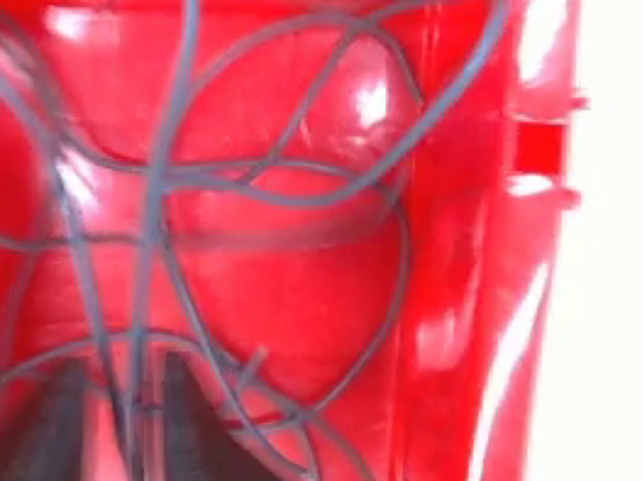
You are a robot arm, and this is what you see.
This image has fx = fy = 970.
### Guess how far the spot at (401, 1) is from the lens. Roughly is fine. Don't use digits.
Two hundred twelve millimetres

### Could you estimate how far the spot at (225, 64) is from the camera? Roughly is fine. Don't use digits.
Two hundred twelve millimetres

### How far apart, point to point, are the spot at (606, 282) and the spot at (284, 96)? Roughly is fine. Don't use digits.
Eighty-three millimetres

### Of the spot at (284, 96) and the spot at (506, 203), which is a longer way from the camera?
The spot at (284, 96)

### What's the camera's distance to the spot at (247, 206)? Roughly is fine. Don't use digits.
Two hundred eighteen millimetres

